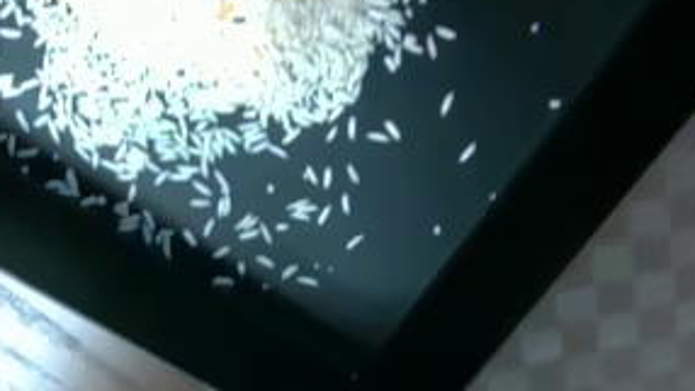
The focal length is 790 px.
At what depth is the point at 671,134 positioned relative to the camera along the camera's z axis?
8.55 inches

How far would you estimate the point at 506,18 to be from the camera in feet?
0.745

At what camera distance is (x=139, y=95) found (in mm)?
223

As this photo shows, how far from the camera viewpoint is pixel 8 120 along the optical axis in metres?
0.221

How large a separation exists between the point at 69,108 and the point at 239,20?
0.055m

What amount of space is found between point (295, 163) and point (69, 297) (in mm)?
75

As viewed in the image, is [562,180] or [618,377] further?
[618,377]

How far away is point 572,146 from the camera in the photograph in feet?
0.772

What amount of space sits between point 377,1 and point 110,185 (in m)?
0.094

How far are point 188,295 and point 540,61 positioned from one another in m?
0.125

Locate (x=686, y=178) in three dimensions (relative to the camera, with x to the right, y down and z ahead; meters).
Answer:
(0.102, -0.005, 0.247)

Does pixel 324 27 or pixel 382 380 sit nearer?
pixel 324 27

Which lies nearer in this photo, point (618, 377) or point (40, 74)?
point (40, 74)

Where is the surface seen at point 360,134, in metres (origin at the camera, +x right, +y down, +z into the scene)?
(0.003, -0.018, 0.233)

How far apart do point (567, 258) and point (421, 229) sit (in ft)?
0.146

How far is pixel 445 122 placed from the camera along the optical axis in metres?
0.235

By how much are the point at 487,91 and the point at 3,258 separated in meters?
0.143

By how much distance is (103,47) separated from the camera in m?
0.217

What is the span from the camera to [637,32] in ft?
0.756

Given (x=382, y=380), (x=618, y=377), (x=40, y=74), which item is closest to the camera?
(x=40, y=74)

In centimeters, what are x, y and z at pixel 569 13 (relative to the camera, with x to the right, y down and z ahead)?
(6.2, -5.1, 22.8)

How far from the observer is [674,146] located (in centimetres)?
24.4

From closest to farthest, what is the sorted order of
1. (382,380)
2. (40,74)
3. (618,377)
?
(40,74) < (382,380) < (618,377)
